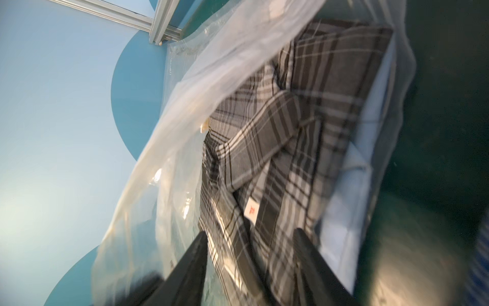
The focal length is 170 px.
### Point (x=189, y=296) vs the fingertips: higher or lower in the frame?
lower

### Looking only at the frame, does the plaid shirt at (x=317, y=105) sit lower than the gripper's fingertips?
no

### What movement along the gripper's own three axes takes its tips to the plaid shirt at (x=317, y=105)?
right 5.1cm, then up 6.0cm, then forward 5.6cm

